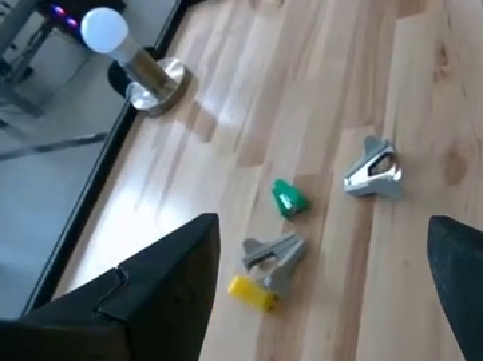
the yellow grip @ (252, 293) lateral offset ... 3.6 cm left
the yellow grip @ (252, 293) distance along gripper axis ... 20.5 cm
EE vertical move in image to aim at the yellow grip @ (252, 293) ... down
